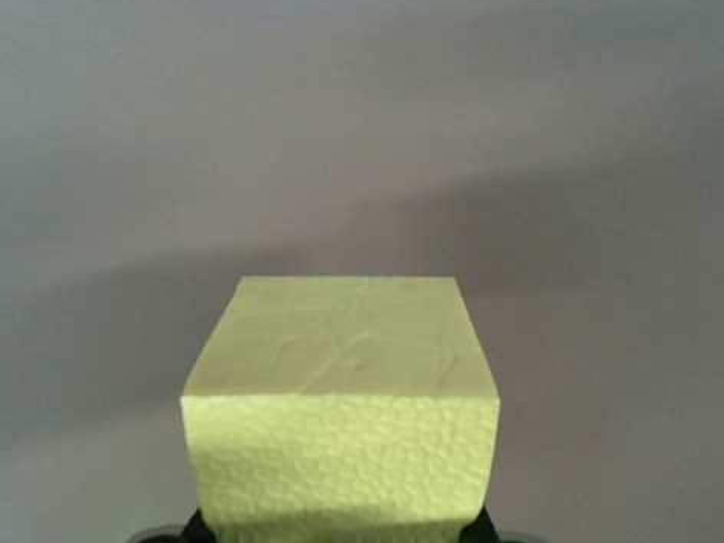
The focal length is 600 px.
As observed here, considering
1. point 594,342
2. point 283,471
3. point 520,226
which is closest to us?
point 283,471

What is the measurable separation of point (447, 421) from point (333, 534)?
0.035 meters

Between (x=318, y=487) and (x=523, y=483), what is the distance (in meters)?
0.289

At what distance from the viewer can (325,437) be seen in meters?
0.111

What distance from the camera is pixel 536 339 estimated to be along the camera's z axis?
1.046 ft

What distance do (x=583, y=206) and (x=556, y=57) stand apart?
72 mm

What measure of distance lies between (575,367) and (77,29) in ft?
0.949

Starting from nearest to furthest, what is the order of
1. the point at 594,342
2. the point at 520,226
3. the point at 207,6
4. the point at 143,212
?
the point at 207,6, the point at 143,212, the point at 520,226, the point at 594,342

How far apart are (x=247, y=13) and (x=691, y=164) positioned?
0.215m

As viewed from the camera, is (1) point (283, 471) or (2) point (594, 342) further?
(2) point (594, 342)

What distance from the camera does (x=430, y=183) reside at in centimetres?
27.5

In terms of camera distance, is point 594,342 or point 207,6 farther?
point 594,342

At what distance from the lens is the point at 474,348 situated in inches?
4.97

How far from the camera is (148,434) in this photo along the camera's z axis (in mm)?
322

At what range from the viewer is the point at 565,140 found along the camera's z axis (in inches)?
10.71

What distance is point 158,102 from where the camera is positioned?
249 mm

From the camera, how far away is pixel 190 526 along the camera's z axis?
0.412ft

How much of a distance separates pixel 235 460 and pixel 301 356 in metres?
0.023

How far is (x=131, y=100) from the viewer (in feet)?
0.811

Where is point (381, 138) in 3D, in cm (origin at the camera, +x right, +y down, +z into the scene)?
(0.9, -5.8, 26.4)

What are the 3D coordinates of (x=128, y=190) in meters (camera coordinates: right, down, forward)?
(-0.102, -0.035, 0.264)

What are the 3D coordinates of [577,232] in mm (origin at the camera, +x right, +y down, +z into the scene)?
(108, -19, 293)

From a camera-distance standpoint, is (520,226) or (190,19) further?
(520,226)
